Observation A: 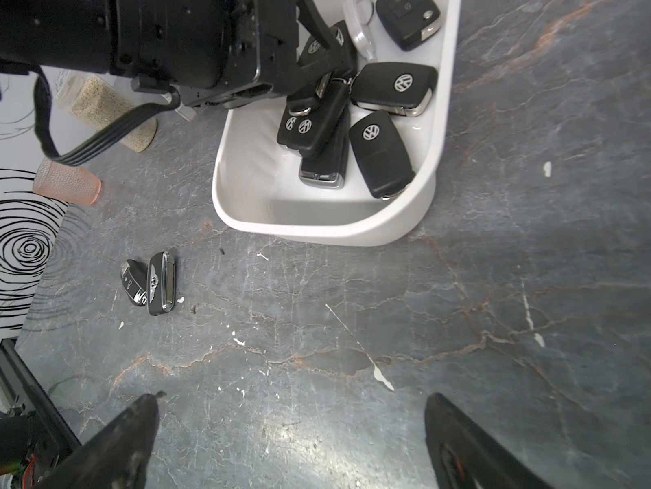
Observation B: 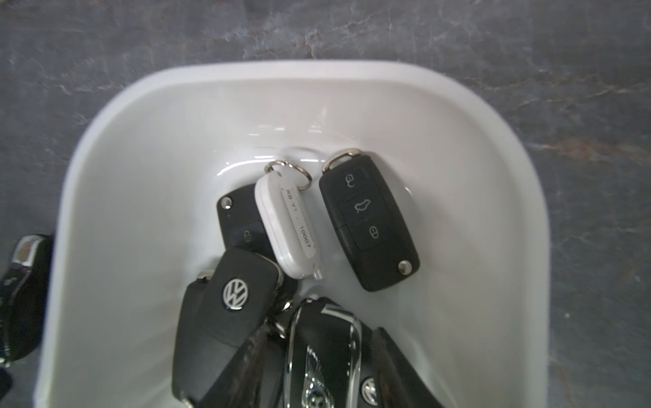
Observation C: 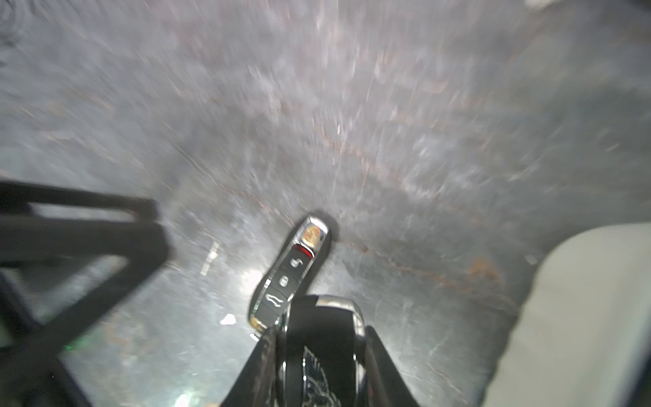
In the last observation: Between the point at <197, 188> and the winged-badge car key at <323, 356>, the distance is 15.2 cm.
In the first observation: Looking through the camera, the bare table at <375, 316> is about 19.2 cm away.
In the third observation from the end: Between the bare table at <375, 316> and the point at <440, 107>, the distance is 12.2 cm.
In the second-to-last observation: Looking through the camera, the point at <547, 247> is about 6.1 cm away.
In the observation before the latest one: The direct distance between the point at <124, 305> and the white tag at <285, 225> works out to 8.3 cm.
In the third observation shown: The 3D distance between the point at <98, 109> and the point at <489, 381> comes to 35.5 cm.
